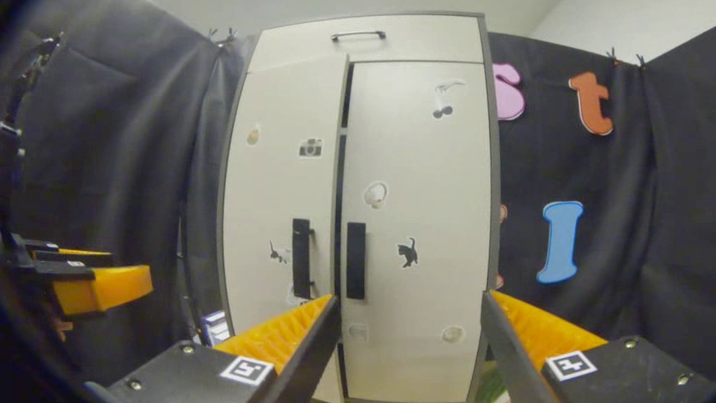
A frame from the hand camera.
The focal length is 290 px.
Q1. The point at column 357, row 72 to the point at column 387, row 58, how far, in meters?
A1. 0.087 m

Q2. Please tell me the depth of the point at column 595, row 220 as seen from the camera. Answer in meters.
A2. 0.716 m

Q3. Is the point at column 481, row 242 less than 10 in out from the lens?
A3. nope

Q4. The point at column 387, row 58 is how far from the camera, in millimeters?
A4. 497 mm

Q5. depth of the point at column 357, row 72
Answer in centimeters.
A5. 46.8 cm

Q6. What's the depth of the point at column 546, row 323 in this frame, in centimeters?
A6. 9.5 cm

